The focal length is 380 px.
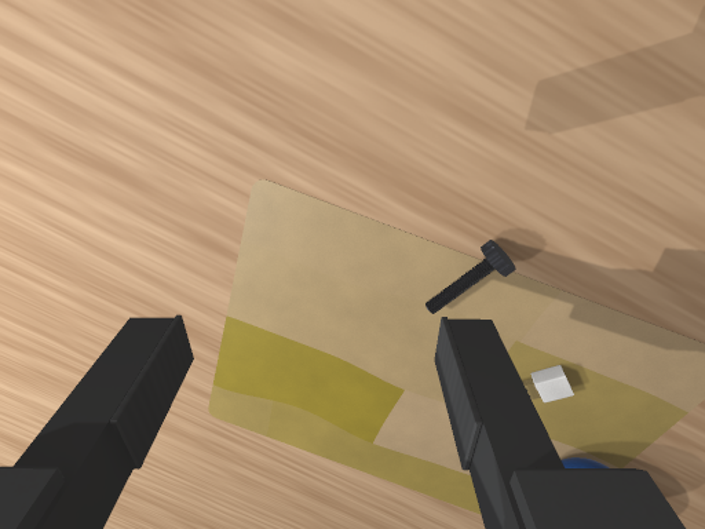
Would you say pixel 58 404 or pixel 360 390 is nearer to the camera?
pixel 360 390

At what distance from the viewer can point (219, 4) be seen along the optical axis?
0.17 meters

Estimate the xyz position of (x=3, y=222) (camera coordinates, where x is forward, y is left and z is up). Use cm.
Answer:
(24.2, 22.3, 2.7)

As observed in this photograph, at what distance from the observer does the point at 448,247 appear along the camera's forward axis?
201 mm

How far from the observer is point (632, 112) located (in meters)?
0.16

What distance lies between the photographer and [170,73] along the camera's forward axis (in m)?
0.18

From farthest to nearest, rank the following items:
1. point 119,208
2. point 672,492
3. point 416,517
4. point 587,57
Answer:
point 416,517
point 672,492
point 119,208
point 587,57

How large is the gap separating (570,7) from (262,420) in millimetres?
305

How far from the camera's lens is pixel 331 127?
0.18 meters

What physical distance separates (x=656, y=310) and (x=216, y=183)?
0.24 metres

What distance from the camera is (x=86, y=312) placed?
10.53 inches

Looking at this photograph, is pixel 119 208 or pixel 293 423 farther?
pixel 293 423

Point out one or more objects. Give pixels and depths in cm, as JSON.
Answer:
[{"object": "bolt", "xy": [474, 276], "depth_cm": 19.3}, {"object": "USB stick", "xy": [548, 385], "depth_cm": 21.9}]

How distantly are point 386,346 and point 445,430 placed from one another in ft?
0.27

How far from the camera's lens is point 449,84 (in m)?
0.17

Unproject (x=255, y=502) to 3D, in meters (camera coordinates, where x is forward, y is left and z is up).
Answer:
(0.347, 0.089, -0.217)

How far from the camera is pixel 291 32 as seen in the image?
16.6 centimetres
